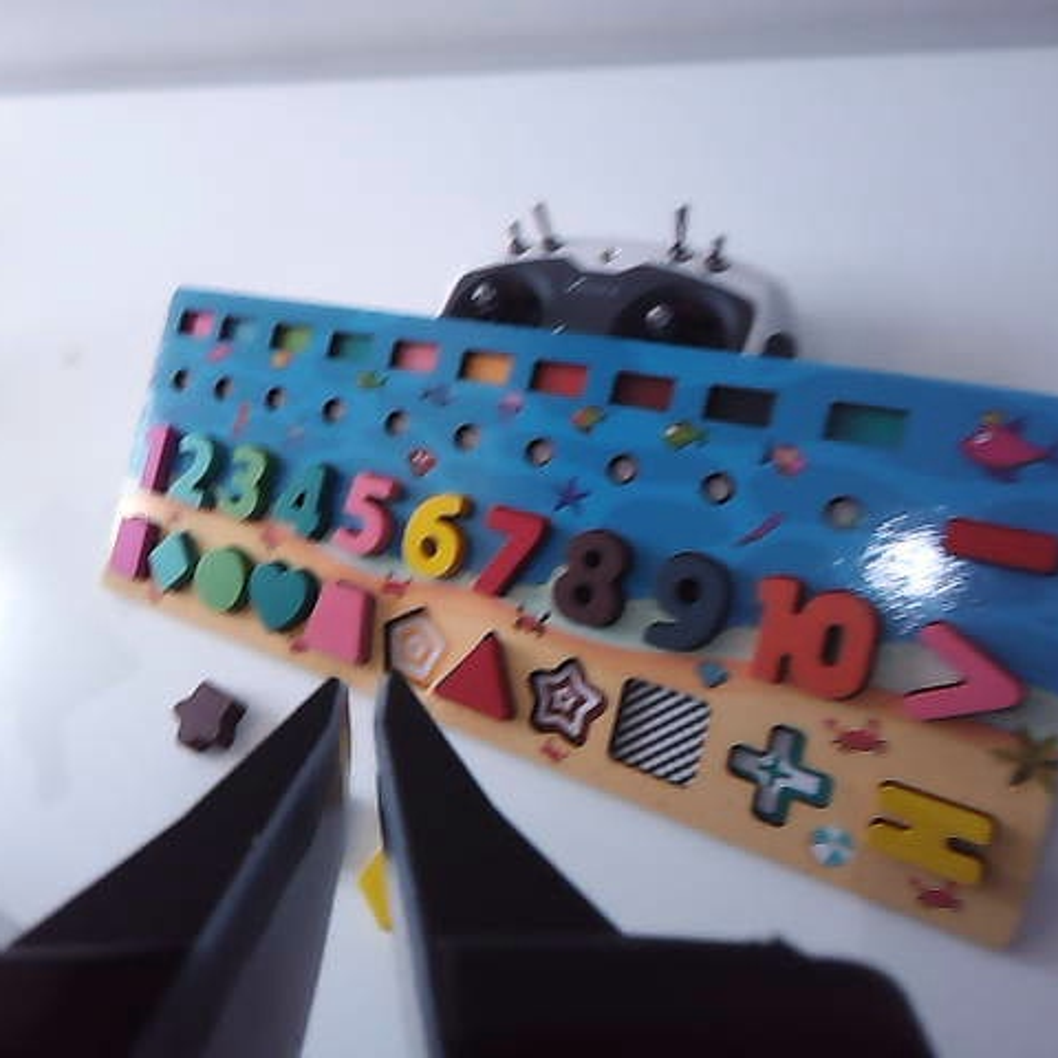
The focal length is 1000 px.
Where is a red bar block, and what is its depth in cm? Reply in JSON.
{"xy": [986, 541], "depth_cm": 32.2}
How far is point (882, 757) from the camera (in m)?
0.334
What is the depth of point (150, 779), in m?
0.475
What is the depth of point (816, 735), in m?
0.346
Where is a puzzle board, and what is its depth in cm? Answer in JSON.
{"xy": [774, 600], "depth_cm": 35.2}
